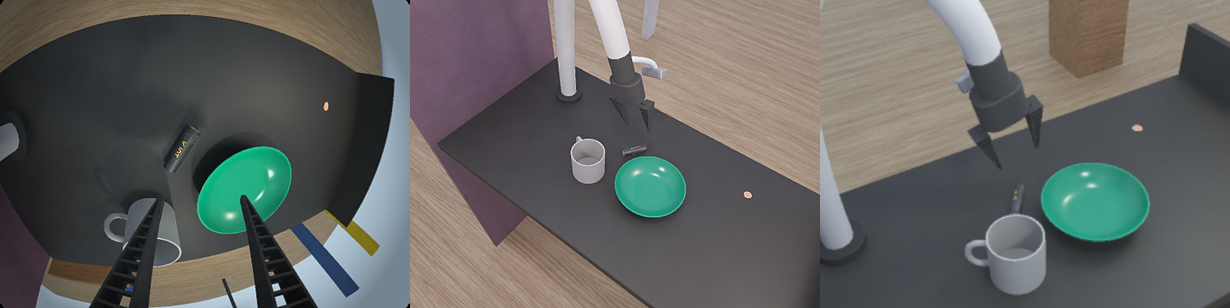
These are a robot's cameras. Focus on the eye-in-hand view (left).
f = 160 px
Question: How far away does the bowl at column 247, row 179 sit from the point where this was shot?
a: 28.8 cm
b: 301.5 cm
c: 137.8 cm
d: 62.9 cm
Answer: a

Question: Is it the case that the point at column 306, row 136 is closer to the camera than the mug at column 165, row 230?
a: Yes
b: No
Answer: b

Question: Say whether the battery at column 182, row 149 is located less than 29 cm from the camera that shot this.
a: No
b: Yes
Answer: b

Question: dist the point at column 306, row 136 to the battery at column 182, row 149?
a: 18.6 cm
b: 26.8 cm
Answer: b

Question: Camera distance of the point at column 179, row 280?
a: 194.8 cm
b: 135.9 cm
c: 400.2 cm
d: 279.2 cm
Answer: a

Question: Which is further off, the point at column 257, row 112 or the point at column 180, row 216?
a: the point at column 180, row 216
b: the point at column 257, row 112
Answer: a

